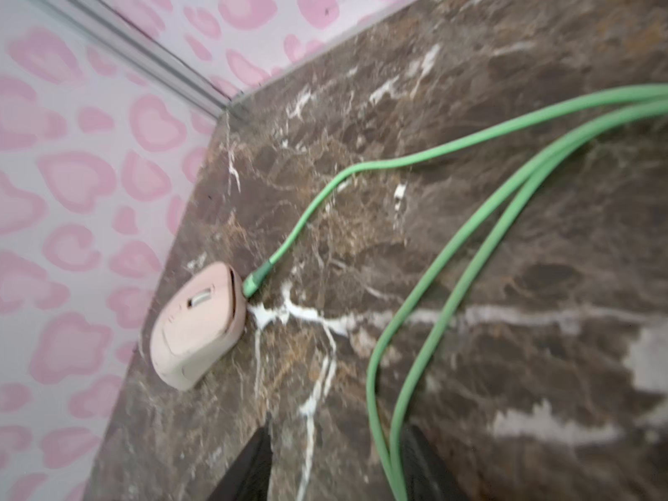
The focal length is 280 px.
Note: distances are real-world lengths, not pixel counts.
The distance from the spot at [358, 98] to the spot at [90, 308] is 44.1 cm.
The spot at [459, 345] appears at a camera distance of 9.8 cm.
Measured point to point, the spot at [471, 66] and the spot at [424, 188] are 5.6 cm apart.
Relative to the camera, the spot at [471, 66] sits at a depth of 12.7 cm.
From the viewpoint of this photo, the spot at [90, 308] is 38.8 cm away.
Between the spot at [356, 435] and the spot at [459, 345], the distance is 5.5 cm.
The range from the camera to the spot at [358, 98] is 18.1 cm.
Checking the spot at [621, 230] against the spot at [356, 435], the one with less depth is the spot at [621, 230].
